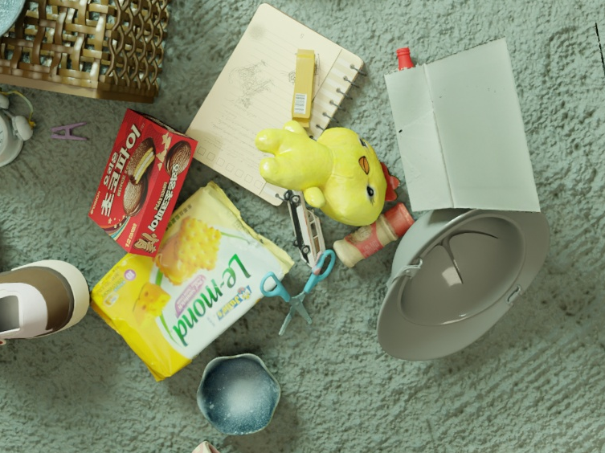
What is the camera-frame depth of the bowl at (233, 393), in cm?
97.8
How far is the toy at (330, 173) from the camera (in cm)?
90.7
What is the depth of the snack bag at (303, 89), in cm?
94.0
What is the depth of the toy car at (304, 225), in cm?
95.7
